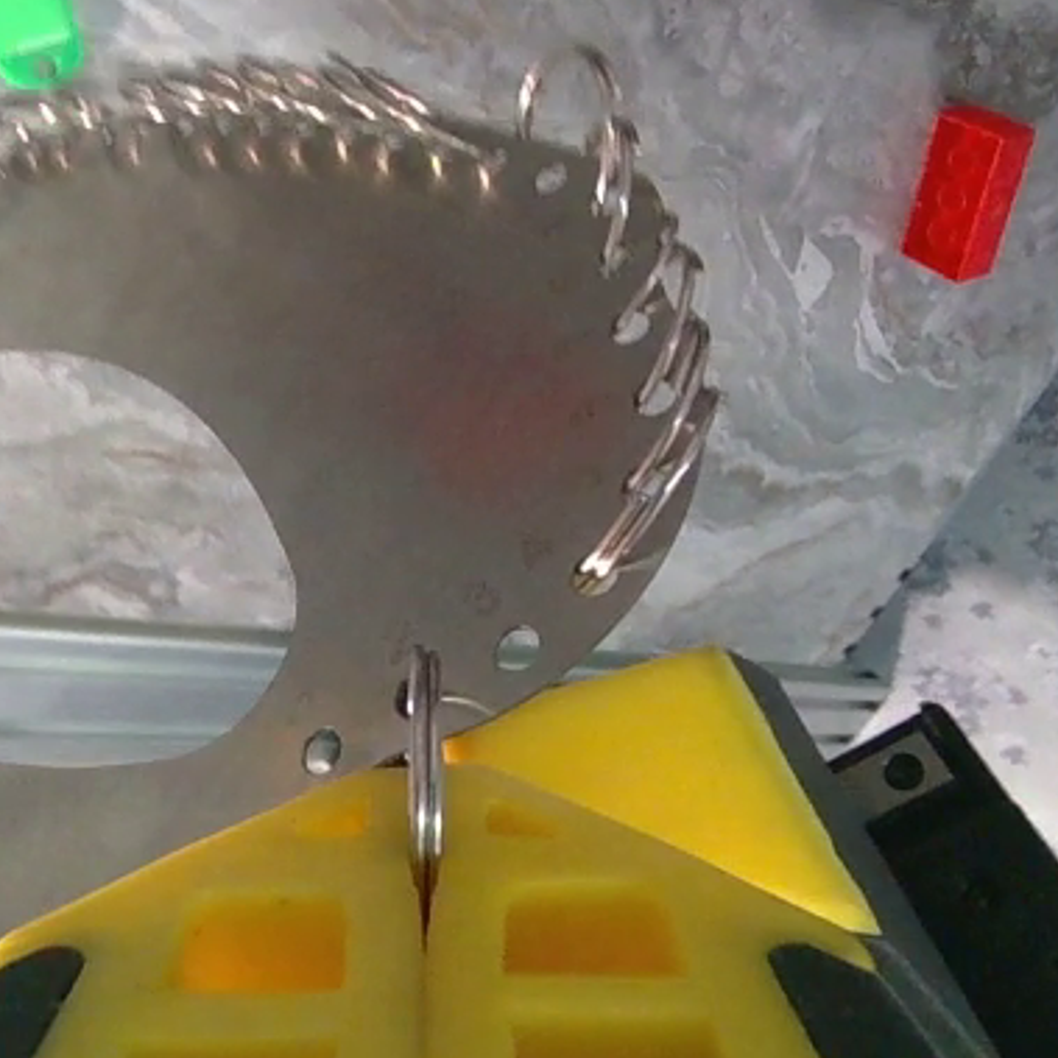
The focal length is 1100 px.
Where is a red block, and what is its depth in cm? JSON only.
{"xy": [978, 154], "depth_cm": 42.8}
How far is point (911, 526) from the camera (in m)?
0.609
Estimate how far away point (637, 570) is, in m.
0.150
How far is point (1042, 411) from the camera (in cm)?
66.6
